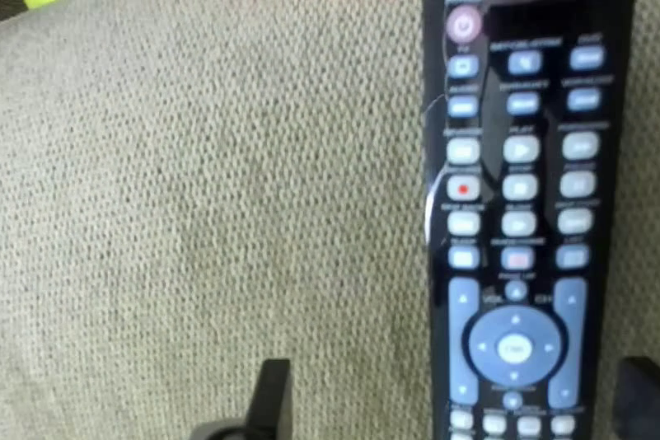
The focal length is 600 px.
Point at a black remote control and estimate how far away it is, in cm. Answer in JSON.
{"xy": [523, 58], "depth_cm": 14.6}
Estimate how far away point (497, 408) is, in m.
0.181
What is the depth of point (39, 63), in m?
0.261
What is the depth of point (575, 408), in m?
0.178
